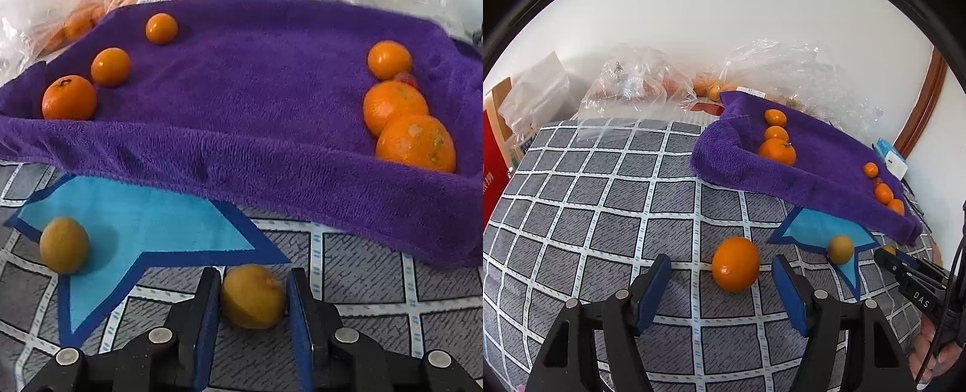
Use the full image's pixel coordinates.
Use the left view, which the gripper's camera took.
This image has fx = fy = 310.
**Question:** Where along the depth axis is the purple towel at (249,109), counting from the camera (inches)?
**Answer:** 7.5

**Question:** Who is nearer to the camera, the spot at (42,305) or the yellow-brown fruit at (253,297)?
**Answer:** yellow-brown fruit at (253,297)

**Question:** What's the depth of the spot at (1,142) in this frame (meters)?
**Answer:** 0.184

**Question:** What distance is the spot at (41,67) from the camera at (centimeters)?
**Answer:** 19.8

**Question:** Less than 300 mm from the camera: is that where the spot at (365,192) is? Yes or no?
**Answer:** yes

